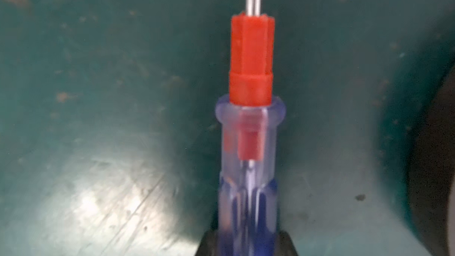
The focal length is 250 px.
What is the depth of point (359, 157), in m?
0.101
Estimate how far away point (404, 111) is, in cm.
9.8
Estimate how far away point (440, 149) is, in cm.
8.8
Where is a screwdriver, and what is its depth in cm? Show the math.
Location: (249, 111)
Edges: (215, 108), (285, 108)
Span in pixels = 285 − 215 = 70 px
Real span ≈ 2.1 cm
Distance from the camera = focal length × real span / span in pixels = 250 × 2.1 / 70 = 7.5 cm
